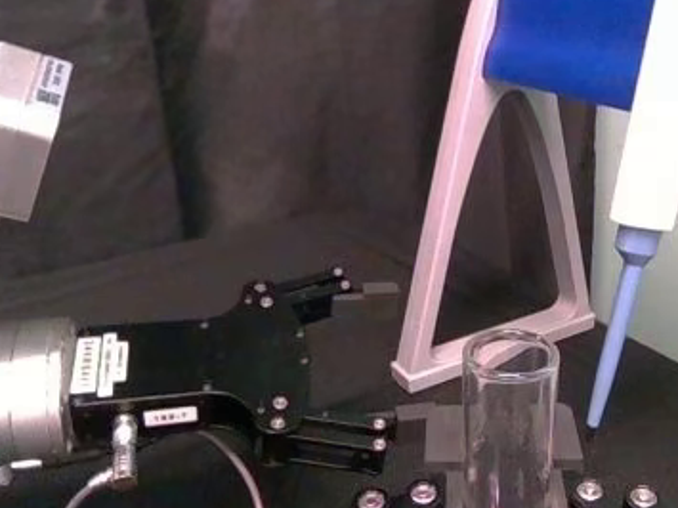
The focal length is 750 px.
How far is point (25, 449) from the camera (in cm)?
29.4
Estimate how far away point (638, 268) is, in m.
0.337
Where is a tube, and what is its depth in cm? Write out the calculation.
Pixel: (508, 382)
Edge pixels: (466, 455), (550, 455)
Span in the image = 550 - 466 = 84 px
True span ~ 1.5 cm
Depth = focal length * true span / span in the image = 750 * 1.5 / 84 = 13.4 cm
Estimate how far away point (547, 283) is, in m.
0.933
